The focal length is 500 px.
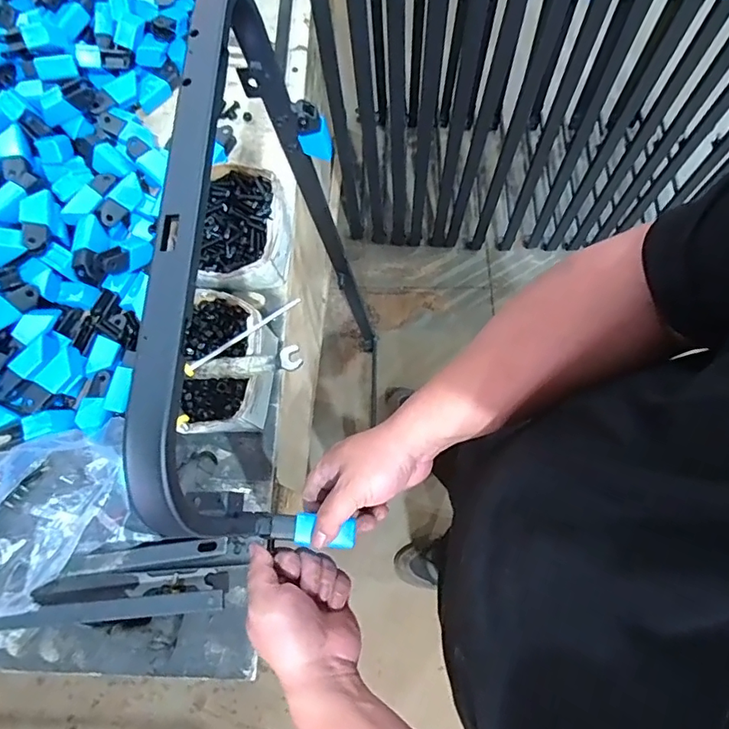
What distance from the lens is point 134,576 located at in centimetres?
57.3

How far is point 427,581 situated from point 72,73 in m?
1.215

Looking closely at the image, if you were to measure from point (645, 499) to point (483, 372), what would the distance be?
0.169 metres

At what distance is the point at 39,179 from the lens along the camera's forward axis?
655mm

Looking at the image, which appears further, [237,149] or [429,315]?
[429,315]

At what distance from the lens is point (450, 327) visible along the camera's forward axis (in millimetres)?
1464

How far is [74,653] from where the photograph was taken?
550 millimetres

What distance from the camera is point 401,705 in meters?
1.219

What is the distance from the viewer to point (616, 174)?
4.556 feet

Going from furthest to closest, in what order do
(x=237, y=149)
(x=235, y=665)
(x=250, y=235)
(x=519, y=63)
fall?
(x=519, y=63) > (x=237, y=149) > (x=250, y=235) > (x=235, y=665)

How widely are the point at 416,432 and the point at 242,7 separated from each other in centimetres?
43.8

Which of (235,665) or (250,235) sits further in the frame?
(250,235)

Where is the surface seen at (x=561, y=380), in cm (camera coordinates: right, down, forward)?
(14.9, 1.2, 38.6)

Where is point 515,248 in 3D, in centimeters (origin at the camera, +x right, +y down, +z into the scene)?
(45.5, -35.0, 151.6)

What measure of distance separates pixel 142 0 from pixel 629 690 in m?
1.040

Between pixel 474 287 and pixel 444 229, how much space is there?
0.696 ft

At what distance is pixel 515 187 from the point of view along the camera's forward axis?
5.281 ft

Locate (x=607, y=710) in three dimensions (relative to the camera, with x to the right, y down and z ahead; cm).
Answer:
(11.4, 16.1, 24.2)

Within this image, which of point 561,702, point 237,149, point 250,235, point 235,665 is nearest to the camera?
point 561,702

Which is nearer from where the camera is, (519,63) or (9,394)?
(9,394)

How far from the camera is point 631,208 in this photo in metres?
1.440

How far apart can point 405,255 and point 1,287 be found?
1100 millimetres

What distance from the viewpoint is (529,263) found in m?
1.512
